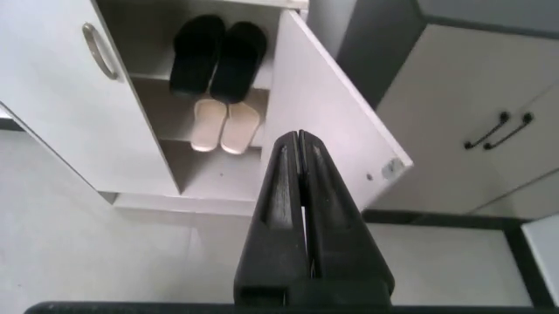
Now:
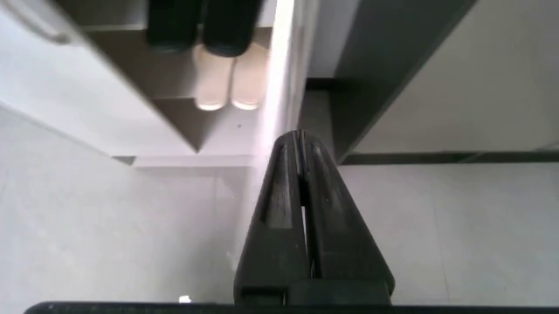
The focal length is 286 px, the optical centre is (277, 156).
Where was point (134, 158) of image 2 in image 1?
[118, 196]
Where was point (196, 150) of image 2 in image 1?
[180, 191]
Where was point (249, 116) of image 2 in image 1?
[231, 166]
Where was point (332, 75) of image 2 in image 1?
hidden
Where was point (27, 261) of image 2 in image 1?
out of view
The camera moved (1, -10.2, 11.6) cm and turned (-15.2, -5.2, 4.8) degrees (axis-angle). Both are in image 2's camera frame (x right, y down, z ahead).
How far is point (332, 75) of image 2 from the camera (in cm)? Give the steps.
Match in image 1: hidden, so can't triangulate
Depth by eye ≈ 105.3 cm
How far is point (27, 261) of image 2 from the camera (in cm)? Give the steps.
Match in image 1: out of view, so can't triangulate
Depth by eye ≈ 97.4 cm
